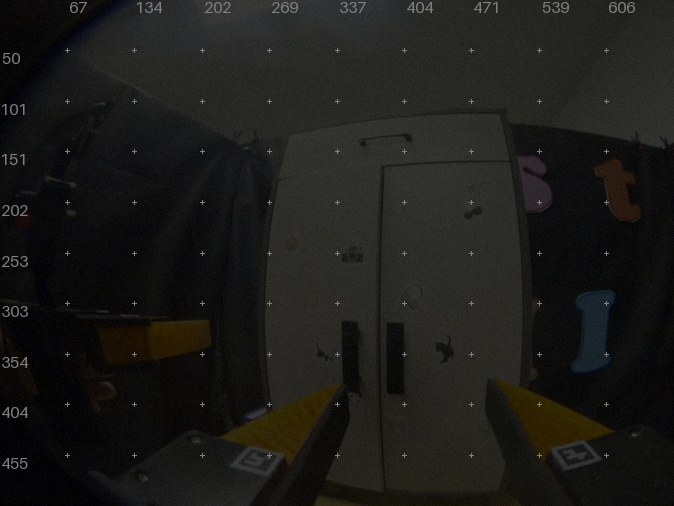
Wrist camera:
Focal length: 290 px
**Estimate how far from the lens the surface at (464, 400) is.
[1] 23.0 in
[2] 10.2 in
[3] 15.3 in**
3

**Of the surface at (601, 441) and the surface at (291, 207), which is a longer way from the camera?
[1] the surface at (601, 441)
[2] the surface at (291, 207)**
2

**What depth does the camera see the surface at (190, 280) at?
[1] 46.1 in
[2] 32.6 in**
2

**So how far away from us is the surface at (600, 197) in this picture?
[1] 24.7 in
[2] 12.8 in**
1

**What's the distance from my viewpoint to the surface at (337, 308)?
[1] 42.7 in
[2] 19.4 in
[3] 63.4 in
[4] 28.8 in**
2

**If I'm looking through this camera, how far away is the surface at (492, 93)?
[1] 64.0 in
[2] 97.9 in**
1

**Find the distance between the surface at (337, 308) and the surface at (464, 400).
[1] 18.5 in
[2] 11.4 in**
2

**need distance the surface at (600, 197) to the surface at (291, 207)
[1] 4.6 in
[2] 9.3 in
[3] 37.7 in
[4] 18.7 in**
3

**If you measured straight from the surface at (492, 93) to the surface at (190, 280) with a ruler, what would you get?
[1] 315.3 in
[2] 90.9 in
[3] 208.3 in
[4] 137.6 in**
2

